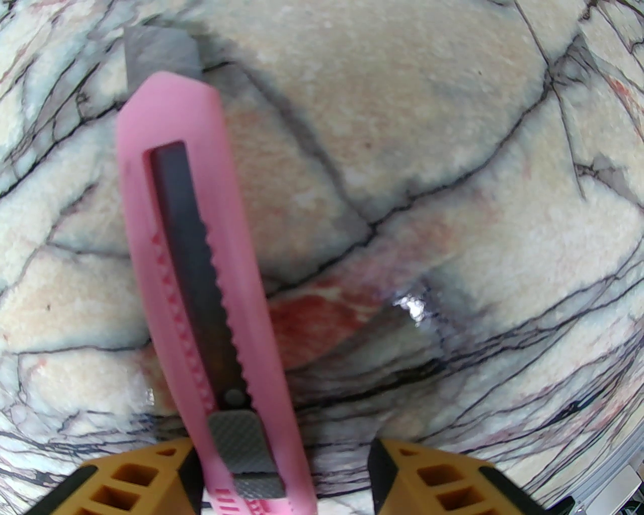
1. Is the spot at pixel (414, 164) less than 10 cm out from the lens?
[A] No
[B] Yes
B
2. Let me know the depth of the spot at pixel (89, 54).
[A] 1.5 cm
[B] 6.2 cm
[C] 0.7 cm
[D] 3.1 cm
B
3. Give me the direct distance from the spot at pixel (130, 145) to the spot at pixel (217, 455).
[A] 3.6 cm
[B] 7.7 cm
B
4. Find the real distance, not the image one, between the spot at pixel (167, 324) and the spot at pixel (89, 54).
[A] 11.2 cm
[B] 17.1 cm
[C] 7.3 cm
C
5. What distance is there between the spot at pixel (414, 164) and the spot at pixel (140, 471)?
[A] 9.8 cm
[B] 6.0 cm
A
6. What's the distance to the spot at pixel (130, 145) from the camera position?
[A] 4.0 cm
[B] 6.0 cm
B
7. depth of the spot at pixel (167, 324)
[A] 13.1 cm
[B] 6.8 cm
B
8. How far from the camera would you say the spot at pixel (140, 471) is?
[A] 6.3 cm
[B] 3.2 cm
A
